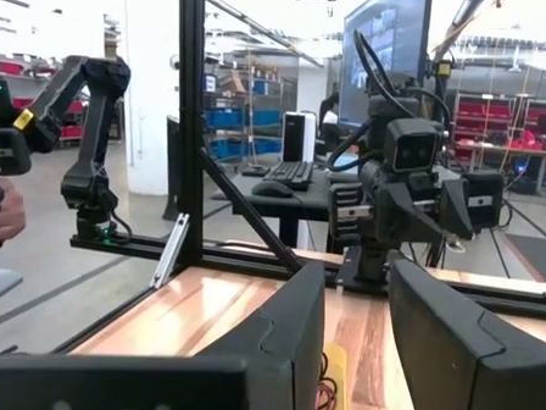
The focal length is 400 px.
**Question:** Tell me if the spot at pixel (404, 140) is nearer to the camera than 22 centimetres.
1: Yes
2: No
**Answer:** 2

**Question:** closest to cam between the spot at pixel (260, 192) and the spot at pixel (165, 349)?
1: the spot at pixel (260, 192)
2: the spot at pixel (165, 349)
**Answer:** 2

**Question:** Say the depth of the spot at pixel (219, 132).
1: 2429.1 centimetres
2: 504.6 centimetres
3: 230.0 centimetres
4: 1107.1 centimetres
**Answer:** 2

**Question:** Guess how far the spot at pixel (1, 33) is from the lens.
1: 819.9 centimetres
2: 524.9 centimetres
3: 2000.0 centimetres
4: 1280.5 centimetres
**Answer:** 2

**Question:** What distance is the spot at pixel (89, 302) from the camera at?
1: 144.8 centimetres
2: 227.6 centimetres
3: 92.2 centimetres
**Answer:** 2

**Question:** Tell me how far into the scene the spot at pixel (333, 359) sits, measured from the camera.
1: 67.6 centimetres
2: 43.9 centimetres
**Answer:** 2

